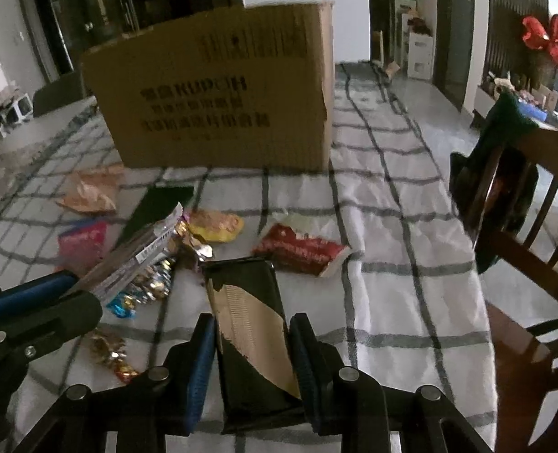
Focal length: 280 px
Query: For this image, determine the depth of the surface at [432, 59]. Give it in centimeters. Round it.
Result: ~254 centimeters.
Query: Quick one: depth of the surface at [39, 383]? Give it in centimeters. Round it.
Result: ~12 centimeters.
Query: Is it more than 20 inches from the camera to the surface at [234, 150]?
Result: No.
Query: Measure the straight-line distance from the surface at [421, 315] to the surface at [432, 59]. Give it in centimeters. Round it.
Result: ~361 centimeters.
